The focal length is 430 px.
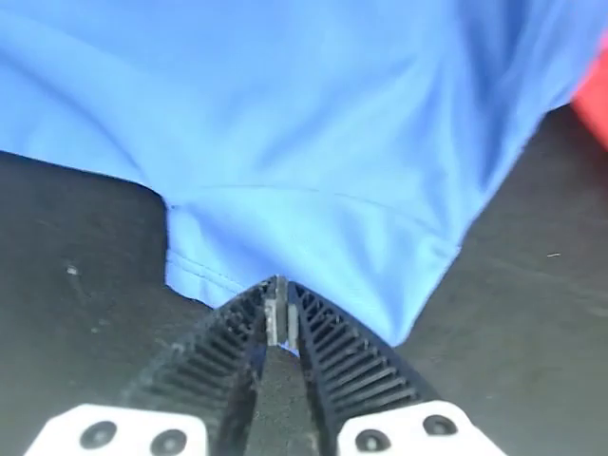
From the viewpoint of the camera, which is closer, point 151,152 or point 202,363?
point 202,363

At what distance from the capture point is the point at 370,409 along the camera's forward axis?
0.08m

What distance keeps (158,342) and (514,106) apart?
0.21 meters

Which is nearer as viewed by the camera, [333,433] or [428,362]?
[333,433]

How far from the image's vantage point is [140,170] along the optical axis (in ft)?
0.64

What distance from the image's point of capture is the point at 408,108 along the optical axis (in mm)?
194

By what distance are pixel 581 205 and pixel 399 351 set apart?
114mm

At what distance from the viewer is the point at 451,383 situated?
23.6 cm

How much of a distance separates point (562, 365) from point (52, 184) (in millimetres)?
276

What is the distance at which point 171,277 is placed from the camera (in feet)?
0.71

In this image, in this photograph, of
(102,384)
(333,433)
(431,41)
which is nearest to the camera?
(333,433)

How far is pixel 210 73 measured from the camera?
18.9cm

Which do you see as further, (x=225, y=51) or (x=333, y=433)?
(x=225, y=51)

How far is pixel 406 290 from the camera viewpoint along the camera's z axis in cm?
19.9

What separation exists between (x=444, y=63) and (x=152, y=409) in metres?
0.18

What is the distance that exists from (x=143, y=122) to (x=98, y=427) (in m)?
0.14

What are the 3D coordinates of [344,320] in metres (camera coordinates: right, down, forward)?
(0.011, 0.024, 0.106)

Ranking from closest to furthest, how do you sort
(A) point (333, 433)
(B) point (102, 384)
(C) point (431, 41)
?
(A) point (333, 433)
(C) point (431, 41)
(B) point (102, 384)

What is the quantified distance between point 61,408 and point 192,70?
203mm

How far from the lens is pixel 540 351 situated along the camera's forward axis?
0.23 metres

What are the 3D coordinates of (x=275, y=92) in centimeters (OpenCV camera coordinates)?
(-1.0, -5.6, 18.5)

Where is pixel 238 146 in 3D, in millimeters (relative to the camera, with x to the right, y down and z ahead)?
(-26, -33, 186)

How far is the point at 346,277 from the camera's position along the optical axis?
0.640 feet
